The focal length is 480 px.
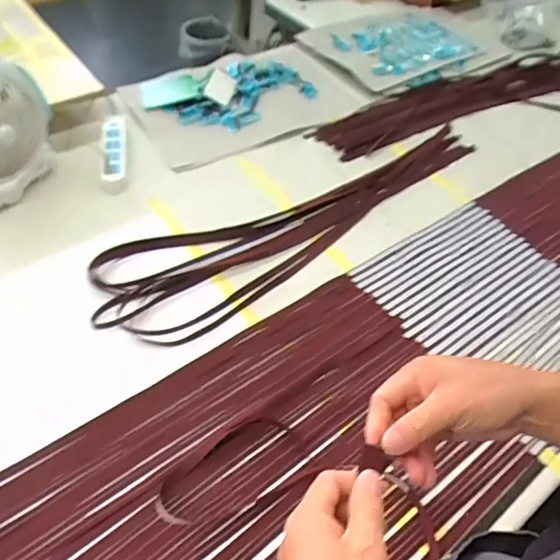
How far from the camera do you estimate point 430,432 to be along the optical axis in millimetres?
338

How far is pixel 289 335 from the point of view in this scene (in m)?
0.797

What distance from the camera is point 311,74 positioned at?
151.9cm

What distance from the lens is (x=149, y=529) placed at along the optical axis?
59.6 cm

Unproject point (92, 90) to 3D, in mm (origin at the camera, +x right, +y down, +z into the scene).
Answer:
(-459, -463, 1165)

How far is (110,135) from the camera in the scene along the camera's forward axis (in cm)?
104.8

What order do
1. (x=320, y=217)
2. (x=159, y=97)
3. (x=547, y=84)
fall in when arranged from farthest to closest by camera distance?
1. (x=547, y=84)
2. (x=159, y=97)
3. (x=320, y=217)

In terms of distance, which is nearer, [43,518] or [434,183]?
[43,518]

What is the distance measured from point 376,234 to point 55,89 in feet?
2.923

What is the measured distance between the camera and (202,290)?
84.5cm

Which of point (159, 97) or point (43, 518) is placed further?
point (159, 97)

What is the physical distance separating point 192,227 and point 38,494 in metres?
0.667

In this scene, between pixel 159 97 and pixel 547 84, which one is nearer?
pixel 159 97

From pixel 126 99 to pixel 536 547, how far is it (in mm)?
1184

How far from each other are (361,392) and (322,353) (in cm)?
8.8

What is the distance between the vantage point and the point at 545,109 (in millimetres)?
1507

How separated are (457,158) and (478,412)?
40.87 inches

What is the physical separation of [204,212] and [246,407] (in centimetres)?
54.5

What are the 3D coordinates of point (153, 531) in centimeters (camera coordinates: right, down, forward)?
(-15.8, 31.4, 59.4)

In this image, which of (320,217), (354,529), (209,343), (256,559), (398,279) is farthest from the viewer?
(320,217)

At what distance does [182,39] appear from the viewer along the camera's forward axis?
2232 mm

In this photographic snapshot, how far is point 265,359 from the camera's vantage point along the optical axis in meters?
0.767

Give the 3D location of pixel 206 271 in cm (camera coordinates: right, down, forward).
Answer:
(-13.1, -1.4, 84.3)
